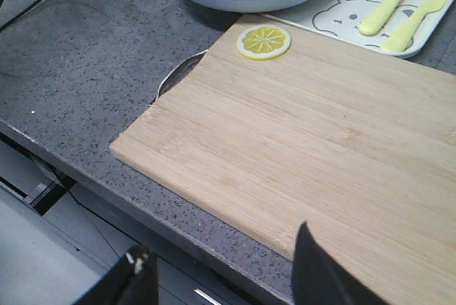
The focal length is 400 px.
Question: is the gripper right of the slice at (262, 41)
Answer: no

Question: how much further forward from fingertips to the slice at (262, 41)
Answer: 36 cm

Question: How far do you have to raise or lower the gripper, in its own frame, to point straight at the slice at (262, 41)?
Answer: up: 4 cm

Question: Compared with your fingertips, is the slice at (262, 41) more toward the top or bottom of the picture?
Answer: top

